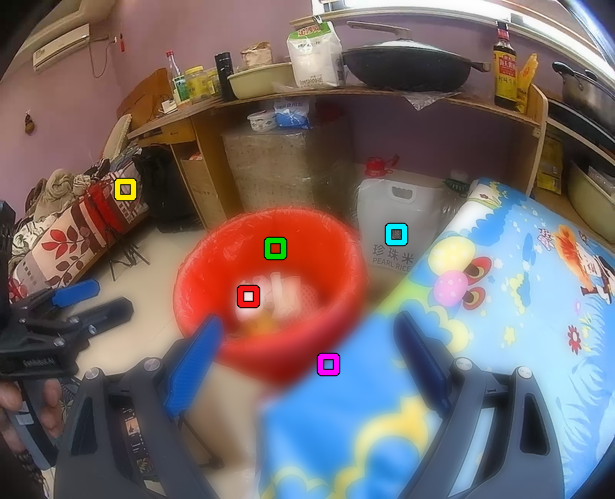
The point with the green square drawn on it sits 0.44m from the camera.
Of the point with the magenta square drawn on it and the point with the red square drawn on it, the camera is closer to the point with the magenta square drawn on it.
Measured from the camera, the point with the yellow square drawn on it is 1.16m away.
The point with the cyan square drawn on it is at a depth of 0.68m.
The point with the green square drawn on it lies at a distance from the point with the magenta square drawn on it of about 0.27m.
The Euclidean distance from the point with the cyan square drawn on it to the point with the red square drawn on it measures 0.48m.
